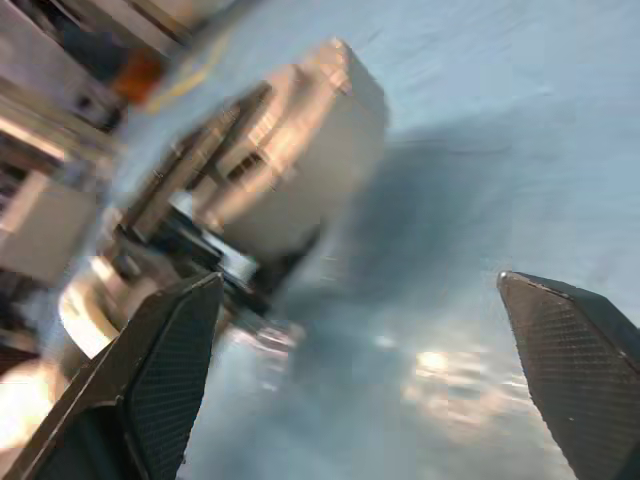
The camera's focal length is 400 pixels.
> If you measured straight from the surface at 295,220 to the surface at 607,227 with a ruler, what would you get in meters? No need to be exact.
0.11 m
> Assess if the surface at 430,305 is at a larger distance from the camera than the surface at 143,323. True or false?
true
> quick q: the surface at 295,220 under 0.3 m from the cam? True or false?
true
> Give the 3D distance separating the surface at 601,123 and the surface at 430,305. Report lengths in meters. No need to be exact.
0.10 m
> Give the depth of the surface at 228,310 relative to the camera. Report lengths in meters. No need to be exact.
0.16 m
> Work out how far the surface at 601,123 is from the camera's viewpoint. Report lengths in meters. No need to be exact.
0.15 m
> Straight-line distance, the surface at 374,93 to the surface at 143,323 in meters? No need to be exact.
0.11 m
